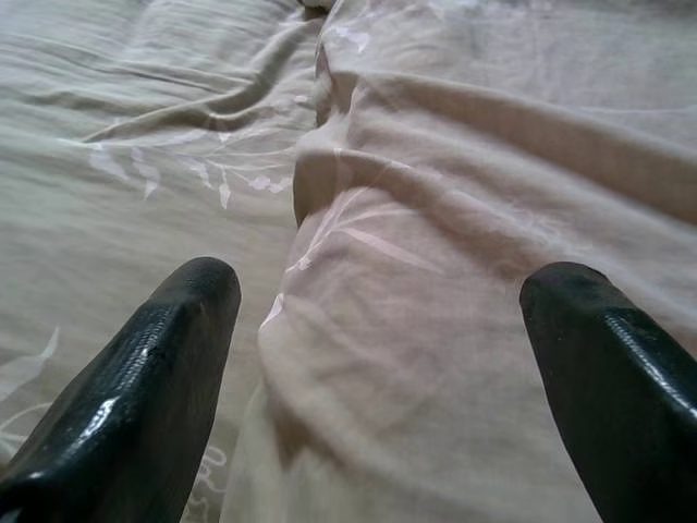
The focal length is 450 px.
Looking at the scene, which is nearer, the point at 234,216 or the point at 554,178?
the point at 554,178

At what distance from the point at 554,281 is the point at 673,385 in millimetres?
33

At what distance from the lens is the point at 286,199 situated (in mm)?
325

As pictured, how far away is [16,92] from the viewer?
1.175ft

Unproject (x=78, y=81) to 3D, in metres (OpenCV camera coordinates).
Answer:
(-0.233, -0.156, 0.371)

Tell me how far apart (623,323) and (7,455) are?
0.29 m

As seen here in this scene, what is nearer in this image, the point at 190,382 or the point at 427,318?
the point at 190,382

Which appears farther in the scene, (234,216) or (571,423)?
(234,216)

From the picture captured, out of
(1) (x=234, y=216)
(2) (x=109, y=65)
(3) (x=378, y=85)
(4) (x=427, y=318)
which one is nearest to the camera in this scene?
(4) (x=427, y=318)

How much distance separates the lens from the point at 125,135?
0.34 metres

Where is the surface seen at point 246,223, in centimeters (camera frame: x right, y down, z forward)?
(-7.4, -2.7, 31.1)

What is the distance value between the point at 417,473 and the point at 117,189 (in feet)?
0.94

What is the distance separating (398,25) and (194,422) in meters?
0.28

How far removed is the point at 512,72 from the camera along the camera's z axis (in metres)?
0.25

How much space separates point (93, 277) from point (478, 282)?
24.2 centimetres

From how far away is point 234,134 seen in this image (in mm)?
357

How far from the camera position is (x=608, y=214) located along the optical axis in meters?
0.19

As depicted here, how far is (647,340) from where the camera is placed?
0.07 m

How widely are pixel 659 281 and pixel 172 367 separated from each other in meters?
0.19

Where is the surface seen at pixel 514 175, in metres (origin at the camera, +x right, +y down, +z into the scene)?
(0.077, -0.041, 0.206)

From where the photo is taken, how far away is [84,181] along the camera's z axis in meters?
0.32

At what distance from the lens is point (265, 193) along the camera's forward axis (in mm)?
327

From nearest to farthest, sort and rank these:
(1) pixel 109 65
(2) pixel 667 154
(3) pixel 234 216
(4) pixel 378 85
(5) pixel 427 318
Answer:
(5) pixel 427 318 < (2) pixel 667 154 < (4) pixel 378 85 < (3) pixel 234 216 < (1) pixel 109 65
